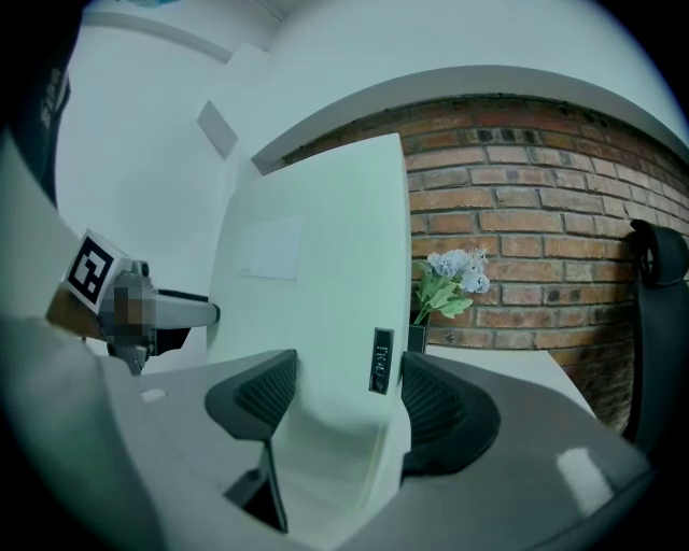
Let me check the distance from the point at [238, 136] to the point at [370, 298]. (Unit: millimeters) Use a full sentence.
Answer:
The estimated distance from the point at [370, 298] to the point at [238, 136] is 778 mm.
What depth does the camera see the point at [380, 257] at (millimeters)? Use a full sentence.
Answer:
The camera sees the point at [380, 257] at a depth of 78 mm.
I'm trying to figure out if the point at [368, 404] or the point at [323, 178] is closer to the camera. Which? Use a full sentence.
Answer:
When the point at [368, 404] and the point at [323, 178] are compared by distance to the camera, the closer is the point at [368, 404].
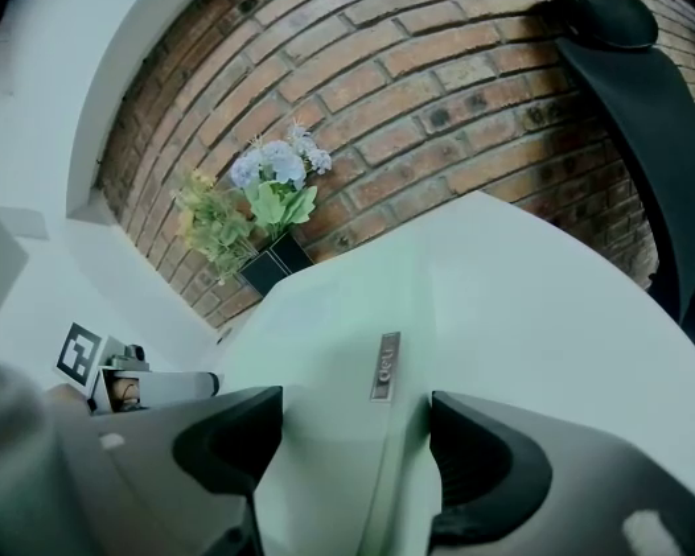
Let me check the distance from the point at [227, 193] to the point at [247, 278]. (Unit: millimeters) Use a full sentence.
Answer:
The estimated distance from the point at [247, 278] to the point at [227, 193] is 150 mm.
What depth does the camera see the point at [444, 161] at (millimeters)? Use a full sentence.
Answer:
The camera sees the point at [444, 161] at a depth of 311 mm.
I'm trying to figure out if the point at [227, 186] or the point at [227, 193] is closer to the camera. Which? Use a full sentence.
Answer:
When the point at [227, 186] and the point at [227, 193] are compared by distance to the camera, the closer is the point at [227, 193].
